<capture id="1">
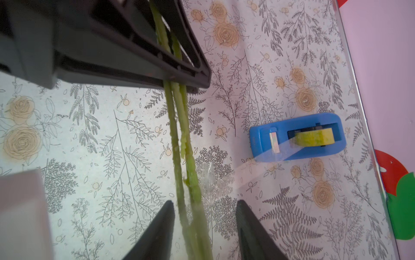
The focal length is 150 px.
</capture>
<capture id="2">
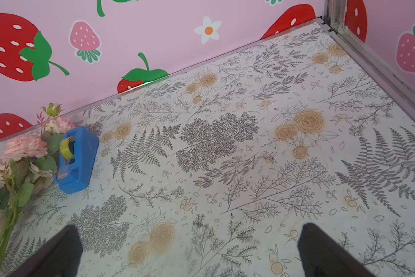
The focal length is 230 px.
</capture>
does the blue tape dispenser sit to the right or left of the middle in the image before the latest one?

right

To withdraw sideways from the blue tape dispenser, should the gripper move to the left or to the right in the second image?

right

